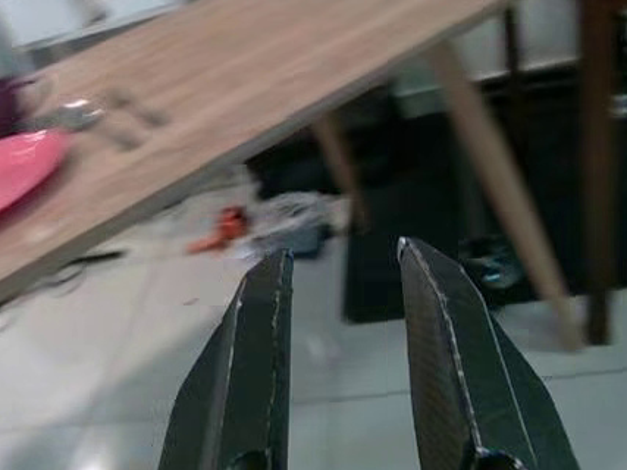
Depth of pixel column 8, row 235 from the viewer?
I'd say 19.9 inches.
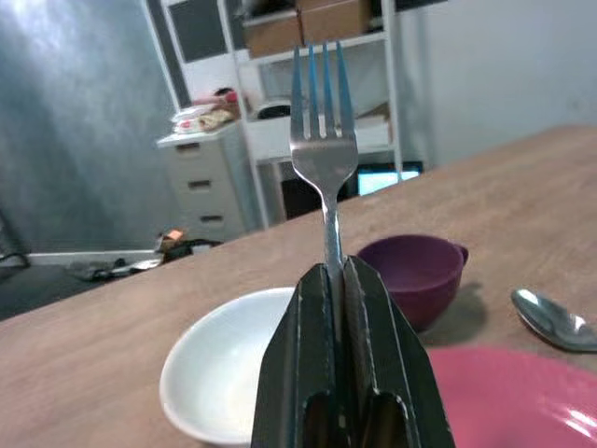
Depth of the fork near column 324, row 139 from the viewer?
I'd say 5.3 inches.
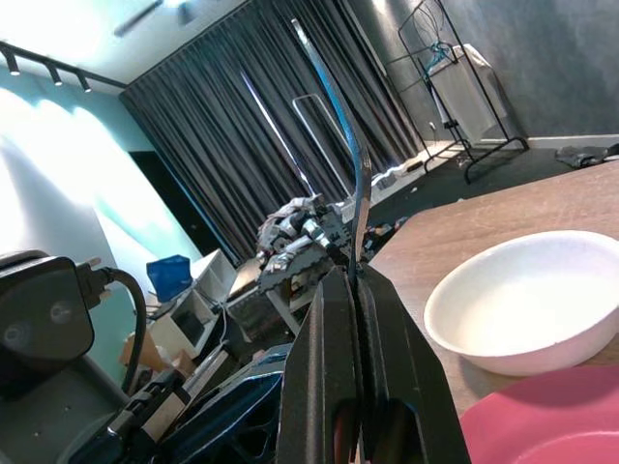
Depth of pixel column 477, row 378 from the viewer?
I'd say 12.2 inches.
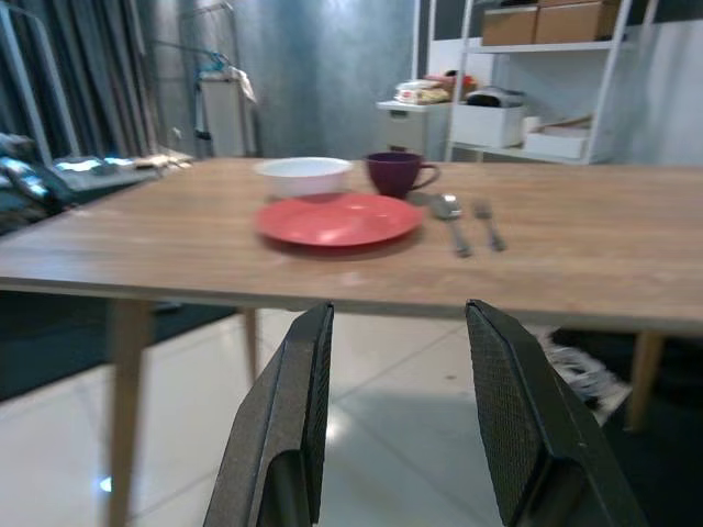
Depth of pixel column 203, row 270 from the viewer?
I'd say 18.1 inches.
